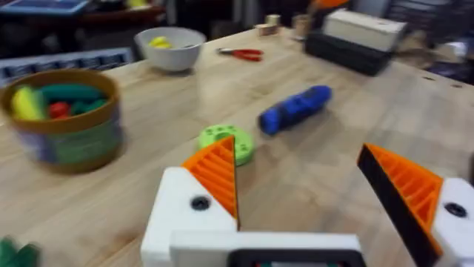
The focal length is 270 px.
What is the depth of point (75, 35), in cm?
144.2
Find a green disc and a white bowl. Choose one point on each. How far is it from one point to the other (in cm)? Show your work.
Green disc: at (215, 133), depth ≈ 44.0 cm
White bowl: at (173, 59), depth ≈ 59.6 cm
Difference across the image ≈ 19.4 cm
Depth difference = 59.6 − 44.0 = 15.6 cm
Straight-line distance = √(difference across the image² + depth difference²) = √(19.4² + 15.6²) = 24.9 cm
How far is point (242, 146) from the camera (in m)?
0.423
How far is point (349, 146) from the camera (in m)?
0.484
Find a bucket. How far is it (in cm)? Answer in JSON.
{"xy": [72, 144], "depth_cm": 33.4}
